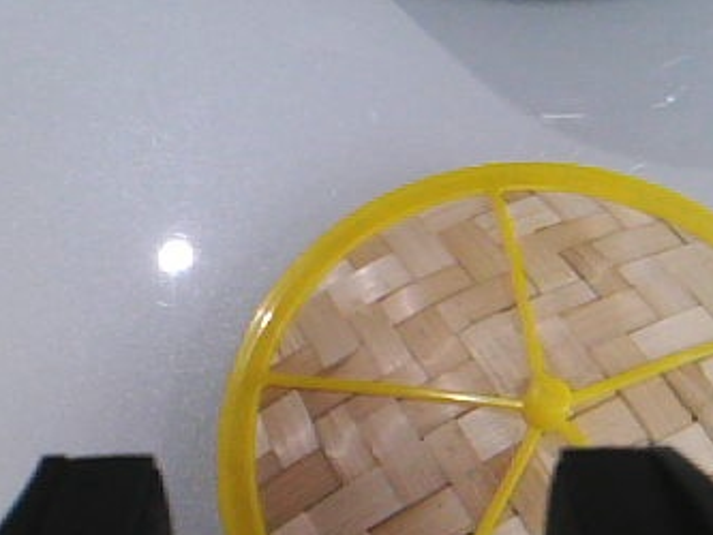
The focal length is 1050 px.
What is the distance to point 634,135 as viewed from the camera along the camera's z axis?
17.41 inches

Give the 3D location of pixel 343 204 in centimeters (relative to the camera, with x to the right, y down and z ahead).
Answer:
(-0.5, -2.6, 43.2)

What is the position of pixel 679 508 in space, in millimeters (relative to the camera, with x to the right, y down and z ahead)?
(30, 22, 100)

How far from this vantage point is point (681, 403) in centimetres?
34.8

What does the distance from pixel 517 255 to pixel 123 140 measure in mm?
179

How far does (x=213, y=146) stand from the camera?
447mm

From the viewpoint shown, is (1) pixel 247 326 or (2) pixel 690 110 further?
(2) pixel 690 110

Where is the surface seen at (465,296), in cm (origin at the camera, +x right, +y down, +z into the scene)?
(3.8, 1.0, 37.2)

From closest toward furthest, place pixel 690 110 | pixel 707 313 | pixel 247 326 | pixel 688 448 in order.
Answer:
1. pixel 688 448
2. pixel 707 313
3. pixel 247 326
4. pixel 690 110

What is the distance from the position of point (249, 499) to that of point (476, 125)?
0.618 feet

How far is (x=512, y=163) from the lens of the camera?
1.365 ft

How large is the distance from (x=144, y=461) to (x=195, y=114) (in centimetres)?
36.1

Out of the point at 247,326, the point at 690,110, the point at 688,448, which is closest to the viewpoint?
the point at 688,448

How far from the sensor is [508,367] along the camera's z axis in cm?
35.3

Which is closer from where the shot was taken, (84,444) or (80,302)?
(84,444)

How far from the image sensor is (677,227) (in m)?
0.40

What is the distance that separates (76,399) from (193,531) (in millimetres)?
69

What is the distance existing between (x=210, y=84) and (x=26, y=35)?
9.2cm

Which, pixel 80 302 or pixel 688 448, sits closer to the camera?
pixel 688 448

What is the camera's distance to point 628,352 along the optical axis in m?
0.36

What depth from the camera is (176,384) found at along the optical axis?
397 mm

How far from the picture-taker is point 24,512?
99 millimetres
